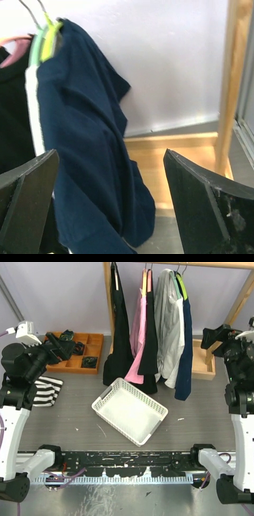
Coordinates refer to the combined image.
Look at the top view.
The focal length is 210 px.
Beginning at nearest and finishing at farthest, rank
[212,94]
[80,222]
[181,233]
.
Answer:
[181,233] → [80,222] → [212,94]

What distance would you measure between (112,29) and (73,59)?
28.3 centimetres

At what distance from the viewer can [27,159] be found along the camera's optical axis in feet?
1.015

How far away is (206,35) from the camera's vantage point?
1.846 feet

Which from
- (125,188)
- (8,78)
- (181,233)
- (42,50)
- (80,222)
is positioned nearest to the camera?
(181,233)

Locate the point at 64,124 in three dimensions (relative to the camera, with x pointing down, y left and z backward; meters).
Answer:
(-0.003, 0.071, -0.230)

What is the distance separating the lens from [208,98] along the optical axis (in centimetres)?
71.6

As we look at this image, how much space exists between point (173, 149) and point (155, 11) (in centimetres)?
40.7

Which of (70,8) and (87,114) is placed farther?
(70,8)

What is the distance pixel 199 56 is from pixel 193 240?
0.593 m

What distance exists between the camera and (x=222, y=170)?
53.9 cm

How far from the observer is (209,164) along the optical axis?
62.5 cm

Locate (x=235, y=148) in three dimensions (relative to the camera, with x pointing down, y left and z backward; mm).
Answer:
(65, -328, -650)

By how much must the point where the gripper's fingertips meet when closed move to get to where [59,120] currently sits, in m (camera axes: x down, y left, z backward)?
(-0.027, 0.063, -0.076)

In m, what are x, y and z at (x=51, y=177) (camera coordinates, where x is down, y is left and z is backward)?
(0.033, 0.049, -0.130)

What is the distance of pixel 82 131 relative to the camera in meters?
0.254

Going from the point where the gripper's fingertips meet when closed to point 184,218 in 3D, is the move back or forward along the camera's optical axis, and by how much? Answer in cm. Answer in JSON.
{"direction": "back", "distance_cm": 3.9}

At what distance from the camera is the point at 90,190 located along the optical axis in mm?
242

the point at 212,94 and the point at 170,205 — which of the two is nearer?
the point at 170,205

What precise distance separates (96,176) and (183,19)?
0.469 metres

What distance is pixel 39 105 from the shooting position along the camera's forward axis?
22.2 centimetres

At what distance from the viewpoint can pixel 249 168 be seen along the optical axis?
595mm

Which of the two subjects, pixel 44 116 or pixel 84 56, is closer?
pixel 44 116

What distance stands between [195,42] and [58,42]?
41.6cm

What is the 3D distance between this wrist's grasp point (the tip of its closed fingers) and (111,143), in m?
0.179

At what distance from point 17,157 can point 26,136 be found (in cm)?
4.6

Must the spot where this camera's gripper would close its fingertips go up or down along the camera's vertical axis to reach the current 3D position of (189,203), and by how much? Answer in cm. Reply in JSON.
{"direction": "down", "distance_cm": 1.8}
